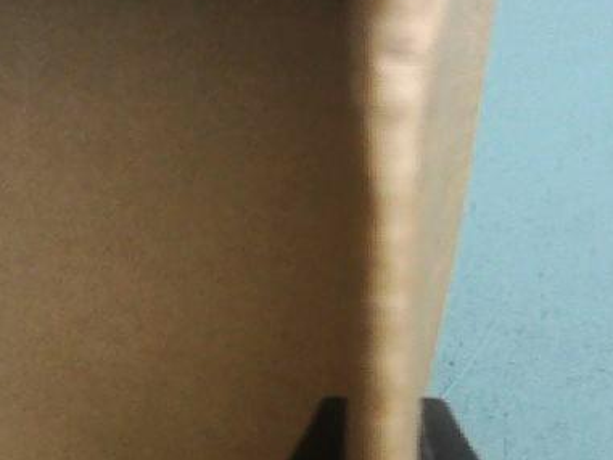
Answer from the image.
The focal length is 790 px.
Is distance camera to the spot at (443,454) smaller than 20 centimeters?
yes

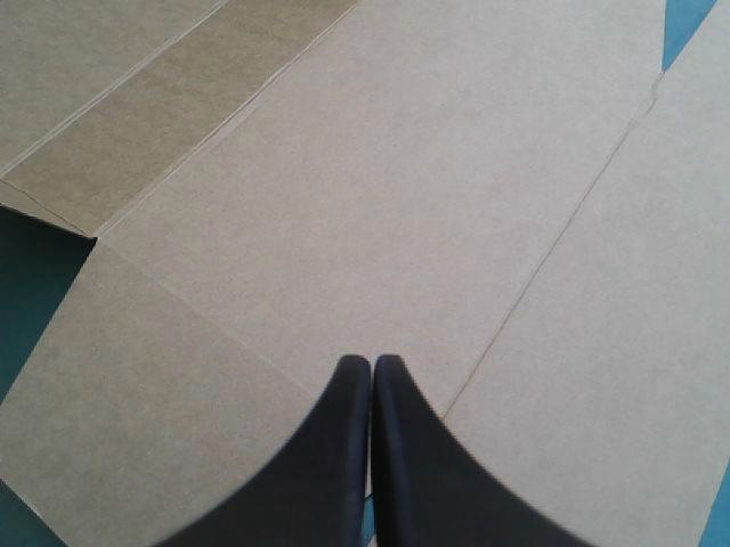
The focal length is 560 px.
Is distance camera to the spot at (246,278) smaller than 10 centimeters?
no

